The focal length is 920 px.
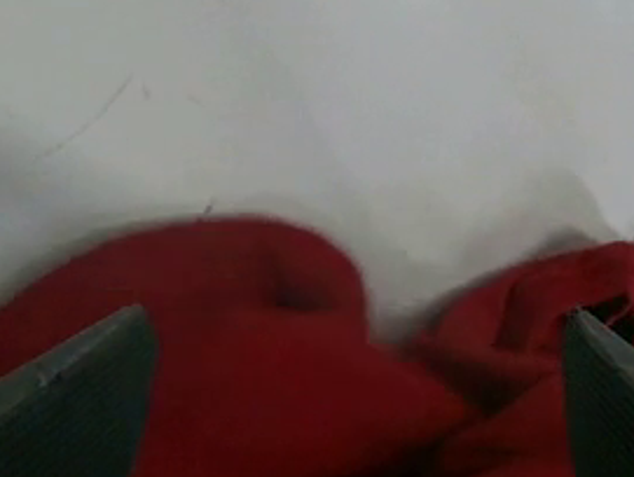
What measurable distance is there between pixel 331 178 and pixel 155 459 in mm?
121

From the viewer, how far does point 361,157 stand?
34.7 cm

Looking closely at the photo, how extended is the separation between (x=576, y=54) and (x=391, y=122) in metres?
0.144

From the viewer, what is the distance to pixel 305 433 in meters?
0.289

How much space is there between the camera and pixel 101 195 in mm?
267

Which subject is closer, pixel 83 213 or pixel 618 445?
pixel 618 445

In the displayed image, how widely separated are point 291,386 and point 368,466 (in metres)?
0.043

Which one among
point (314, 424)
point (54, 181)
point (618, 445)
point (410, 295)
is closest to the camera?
point (618, 445)

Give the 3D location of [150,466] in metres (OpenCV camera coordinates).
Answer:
(-0.047, 0.065, 0.267)

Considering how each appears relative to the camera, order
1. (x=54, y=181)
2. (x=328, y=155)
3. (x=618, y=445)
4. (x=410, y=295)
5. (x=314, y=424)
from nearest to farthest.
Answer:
(x=618, y=445) < (x=54, y=181) < (x=314, y=424) < (x=328, y=155) < (x=410, y=295)

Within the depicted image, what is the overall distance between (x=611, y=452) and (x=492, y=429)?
21.3 centimetres

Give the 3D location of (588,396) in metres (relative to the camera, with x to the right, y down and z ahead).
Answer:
(0.037, 0.022, 0.123)

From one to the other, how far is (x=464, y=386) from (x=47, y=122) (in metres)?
0.192

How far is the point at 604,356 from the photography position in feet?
0.389

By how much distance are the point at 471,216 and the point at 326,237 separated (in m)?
0.098

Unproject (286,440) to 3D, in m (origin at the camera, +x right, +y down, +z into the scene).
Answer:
(-0.009, 0.062, 0.286)

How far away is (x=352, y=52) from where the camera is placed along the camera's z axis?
1.071 ft

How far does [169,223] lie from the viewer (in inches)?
11.35

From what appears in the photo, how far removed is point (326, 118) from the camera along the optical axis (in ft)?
1.072

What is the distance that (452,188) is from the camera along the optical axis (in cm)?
39.8

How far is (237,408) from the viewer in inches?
10.94

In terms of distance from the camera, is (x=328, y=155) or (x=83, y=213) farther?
(x=328, y=155)

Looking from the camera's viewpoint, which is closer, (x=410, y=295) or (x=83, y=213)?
(x=83, y=213)
